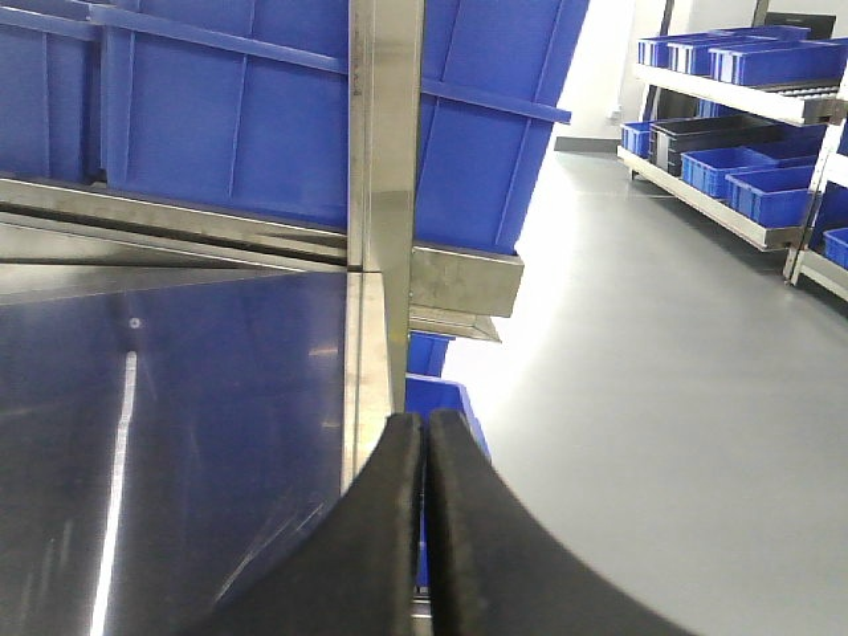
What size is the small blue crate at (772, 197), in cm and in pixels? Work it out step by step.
Real size ≈ 35.0 cm
Endpoints: (728, 197), (808, 197)
Size in pixels = 808 − 728 = 80 px
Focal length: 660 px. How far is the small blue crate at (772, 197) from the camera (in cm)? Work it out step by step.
Depth = focal length × real size ÷ size in pixels = 660 × 35.0 ÷ 80 = 288.8 cm
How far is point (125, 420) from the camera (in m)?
0.399
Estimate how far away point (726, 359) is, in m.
2.229
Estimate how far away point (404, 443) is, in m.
0.102
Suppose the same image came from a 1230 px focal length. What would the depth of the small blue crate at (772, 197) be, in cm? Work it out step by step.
Depth = focal length × real size ÷ size in pixels = 1230 × 35.0 ÷ 80 = 538.1 cm
